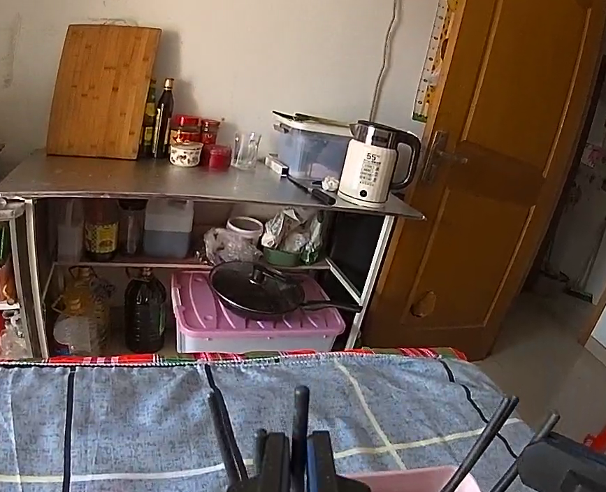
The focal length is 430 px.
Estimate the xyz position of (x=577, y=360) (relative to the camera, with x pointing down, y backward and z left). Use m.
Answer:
(0.638, -2.274, -1.764)

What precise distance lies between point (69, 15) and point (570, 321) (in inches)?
137.94

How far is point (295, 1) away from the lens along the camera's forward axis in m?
1.338

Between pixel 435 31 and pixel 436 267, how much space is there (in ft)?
3.166

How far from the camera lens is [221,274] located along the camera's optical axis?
133.4 centimetres

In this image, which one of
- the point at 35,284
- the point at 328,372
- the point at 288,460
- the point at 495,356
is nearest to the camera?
the point at 288,460

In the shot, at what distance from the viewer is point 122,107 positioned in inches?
48.22

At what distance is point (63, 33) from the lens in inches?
43.79

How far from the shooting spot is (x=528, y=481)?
0.122 m

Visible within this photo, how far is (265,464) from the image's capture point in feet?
0.315

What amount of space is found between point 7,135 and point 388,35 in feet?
4.549

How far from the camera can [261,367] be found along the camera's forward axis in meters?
0.497

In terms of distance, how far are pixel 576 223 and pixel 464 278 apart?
2305 mm

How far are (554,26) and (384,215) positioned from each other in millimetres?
1059

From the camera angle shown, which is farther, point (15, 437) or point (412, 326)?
point (412, 326)

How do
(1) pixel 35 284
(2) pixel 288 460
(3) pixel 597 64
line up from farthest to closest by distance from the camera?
(3) pixel 597 64, (1) pixel 35 284, (2) pixel 288 460

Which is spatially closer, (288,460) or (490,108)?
(288,460)

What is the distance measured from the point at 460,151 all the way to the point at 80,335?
1400 millimetres

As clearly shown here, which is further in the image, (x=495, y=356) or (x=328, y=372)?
(x=495, y=356)

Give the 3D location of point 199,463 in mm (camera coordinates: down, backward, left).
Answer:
(195, -347, 95)

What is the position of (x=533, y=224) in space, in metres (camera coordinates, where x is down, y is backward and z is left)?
(-0.133, -1.686, -0.994)

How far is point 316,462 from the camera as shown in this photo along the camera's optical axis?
94 millimetres

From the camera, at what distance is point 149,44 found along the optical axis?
119.5 cm
